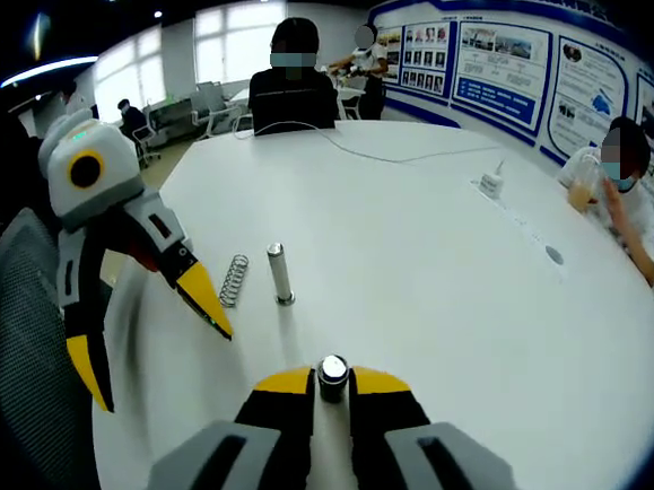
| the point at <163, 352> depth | 15 centimetres |
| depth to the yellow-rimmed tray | not in view |
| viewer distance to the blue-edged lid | not in frame |
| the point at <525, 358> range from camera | 14 centimetres |
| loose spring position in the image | <234, 279> |
